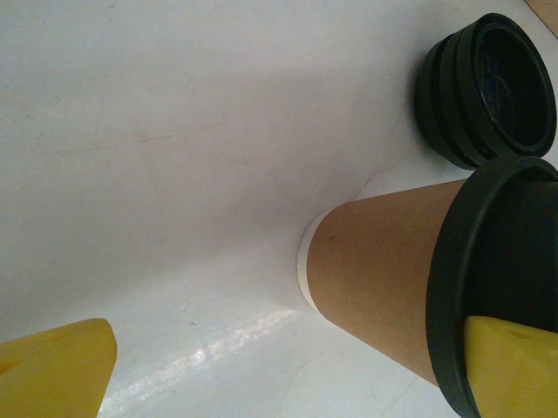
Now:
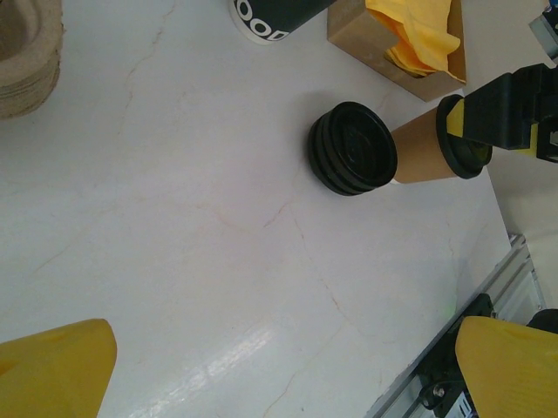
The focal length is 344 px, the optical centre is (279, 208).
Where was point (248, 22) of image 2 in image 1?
out of view
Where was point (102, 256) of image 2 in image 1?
[61, 234]
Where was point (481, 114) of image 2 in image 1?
moved
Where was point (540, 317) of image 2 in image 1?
out of view
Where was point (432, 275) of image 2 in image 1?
hidden
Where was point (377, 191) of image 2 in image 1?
hidden
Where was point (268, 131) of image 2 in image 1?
[363, 51]
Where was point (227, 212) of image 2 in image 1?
[290, 175]
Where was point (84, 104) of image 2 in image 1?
out of view
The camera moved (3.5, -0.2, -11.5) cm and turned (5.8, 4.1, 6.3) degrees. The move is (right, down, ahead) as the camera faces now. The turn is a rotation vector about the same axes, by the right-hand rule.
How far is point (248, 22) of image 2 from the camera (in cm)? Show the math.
Match in image 1: out of view, so can't triangulate
Depth by eye ≈ 30.9 cm
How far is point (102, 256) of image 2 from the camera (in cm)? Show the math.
Match in image 1: (61, 234)
Lens distortion: small
Corrected for the turn = (61, 234) rotated by (-5.8, -4.1, -6.3) degrees = (27, 299)
Disparity in x = 27 - 102 = -75 px
Pixels from centre = 27 - 279 = -252 px
Depth = (focal length · move right - pixels from centre · move ahead) / disparity = (344 · 3.5 - (-252) · (-11.5)) / (-75) = (1204 - 2898) / (-75) = -1694 / (-75) = 22.6 cm
